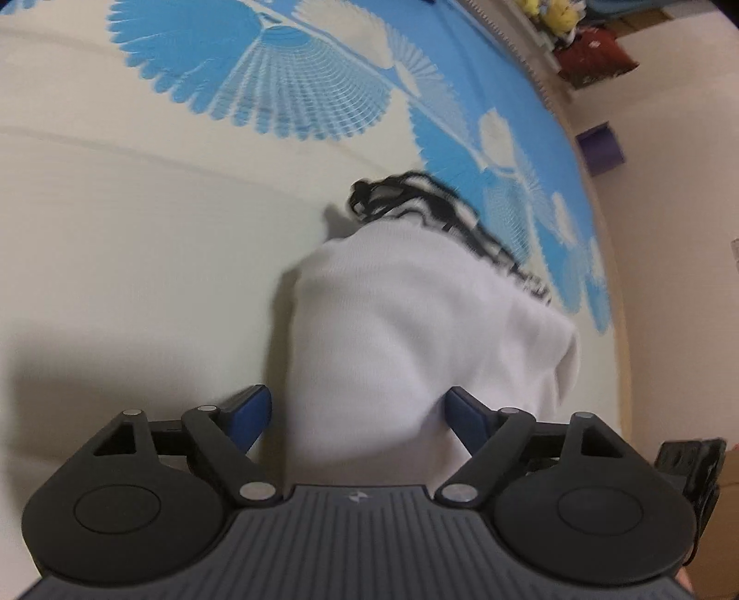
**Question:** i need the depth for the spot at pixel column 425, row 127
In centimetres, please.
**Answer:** Roughly 32.8 cm.

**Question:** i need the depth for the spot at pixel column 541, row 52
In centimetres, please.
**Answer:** Roughly 96.6 cm.

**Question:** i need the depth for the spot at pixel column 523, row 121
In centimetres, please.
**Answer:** Roughly 65.3 cm.

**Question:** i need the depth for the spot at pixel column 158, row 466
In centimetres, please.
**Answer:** Roughly 6.1 cm.

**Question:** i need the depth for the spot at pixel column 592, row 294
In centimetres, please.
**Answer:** Roughly 72.0 cm.

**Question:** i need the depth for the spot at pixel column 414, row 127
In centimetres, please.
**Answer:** Roughly 31.3 cm.

